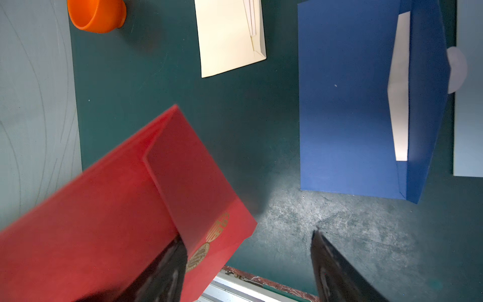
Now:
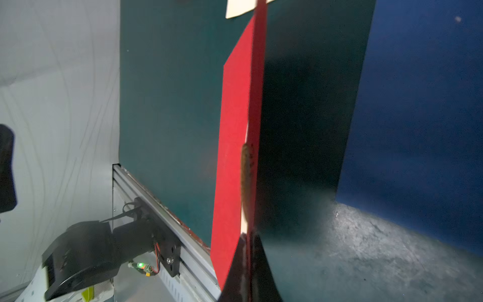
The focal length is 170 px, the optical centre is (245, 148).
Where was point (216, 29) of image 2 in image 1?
[191, 86]
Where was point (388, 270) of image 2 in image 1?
[335, 221]
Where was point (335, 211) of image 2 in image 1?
[301, 196]
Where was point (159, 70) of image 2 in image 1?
[135, 119]
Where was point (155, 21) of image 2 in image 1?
[123, 78]
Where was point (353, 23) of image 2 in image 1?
[286, 85]
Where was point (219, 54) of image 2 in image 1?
[196, 104]
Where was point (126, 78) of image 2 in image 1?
[90, 130]
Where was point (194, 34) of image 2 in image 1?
[170, 89]
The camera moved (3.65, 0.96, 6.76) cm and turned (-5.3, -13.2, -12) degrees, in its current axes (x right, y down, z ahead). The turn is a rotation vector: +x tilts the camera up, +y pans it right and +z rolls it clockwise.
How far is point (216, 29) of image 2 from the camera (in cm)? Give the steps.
Match in image 1: (191, 86)
Lens distortion: small, but non-square pixels can throw off triangulation
Depth ≈ 22.0 cm
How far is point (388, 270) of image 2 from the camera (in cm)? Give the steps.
Match in image 1: (335, 221)
Lens distortion: small, but non-square pixels can throw off triangulation
Depth ≈ 12.1 cm
